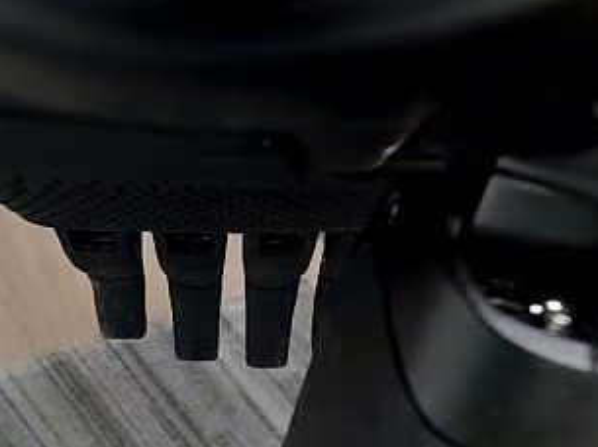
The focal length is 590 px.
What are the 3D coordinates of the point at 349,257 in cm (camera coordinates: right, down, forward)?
(0.6, 0.4, 7.1)

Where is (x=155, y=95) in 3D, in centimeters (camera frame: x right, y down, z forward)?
(-1.3, -1.1, 5.5)

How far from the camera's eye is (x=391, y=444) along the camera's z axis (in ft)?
0.195

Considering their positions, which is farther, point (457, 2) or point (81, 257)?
point (81, 257)

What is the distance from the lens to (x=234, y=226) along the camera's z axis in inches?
3.62

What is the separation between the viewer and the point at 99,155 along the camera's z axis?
6.3cm

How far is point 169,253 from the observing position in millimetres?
136

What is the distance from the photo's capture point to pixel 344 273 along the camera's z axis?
71 millimetres

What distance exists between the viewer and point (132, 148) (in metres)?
0.062

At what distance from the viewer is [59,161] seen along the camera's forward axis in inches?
2.54

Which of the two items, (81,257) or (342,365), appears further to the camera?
(81,257)

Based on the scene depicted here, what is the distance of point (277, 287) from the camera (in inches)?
5.84

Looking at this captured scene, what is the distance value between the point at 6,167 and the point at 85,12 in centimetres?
2.4

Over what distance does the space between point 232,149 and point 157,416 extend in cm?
55.7

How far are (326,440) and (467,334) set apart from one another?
0.073 ft

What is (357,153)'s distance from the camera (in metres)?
0.064

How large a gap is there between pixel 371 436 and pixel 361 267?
19mm

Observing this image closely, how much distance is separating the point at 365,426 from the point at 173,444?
0.548 meters

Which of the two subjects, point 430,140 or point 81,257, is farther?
point 81,257

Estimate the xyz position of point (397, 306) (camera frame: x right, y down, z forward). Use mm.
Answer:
(10, 9, 61)
